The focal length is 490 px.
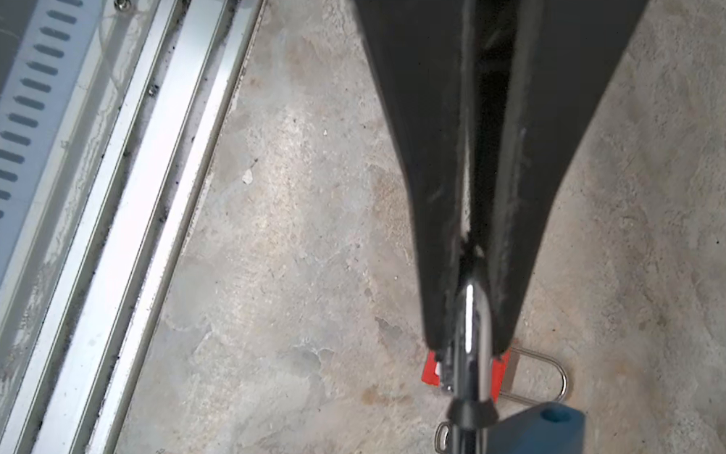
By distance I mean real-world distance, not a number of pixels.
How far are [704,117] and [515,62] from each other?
0.311m

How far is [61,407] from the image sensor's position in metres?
0.312

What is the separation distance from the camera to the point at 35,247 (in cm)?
33.2

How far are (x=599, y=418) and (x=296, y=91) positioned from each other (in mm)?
275

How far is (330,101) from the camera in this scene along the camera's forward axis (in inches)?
13.16

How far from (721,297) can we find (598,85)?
293mm

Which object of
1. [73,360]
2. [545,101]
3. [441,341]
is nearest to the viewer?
[545,101]

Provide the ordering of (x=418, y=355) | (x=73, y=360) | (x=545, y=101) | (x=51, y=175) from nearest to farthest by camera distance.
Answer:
(x=545, y=101) → (x=418, y=355) → (x=73, y=360) → (x=51, y=175)

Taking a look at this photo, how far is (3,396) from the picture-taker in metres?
0.316

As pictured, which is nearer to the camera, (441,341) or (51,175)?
(441,341)

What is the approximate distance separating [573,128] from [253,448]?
0.920ft

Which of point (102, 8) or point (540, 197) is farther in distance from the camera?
point (102, 8)

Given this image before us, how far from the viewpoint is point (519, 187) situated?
0.078 m

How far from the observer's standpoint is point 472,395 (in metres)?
0.084

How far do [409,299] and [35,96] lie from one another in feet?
0.857

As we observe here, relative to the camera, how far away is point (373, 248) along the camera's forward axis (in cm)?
31.2

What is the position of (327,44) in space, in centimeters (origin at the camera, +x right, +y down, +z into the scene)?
(-1.9, -10.9, 34.2)

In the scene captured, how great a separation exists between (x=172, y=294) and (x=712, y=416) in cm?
34.4

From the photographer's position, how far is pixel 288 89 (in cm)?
33.9

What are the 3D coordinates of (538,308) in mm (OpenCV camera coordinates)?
(112, 49, 291)

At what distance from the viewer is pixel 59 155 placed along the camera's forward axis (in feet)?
1.121

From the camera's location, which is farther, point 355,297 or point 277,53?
point 277,53

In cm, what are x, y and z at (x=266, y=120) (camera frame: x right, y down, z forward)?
(-5.8, -6.1, 33.7)
